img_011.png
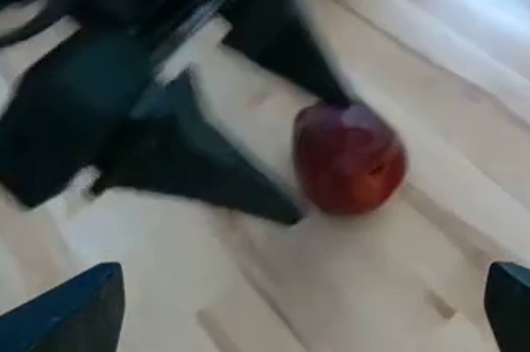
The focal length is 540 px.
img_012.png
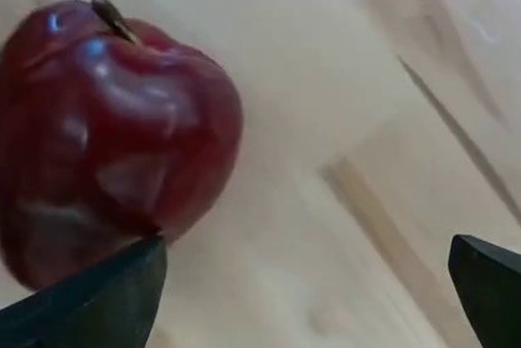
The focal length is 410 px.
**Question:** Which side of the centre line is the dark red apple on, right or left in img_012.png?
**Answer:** left

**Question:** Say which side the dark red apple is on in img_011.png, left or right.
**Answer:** right

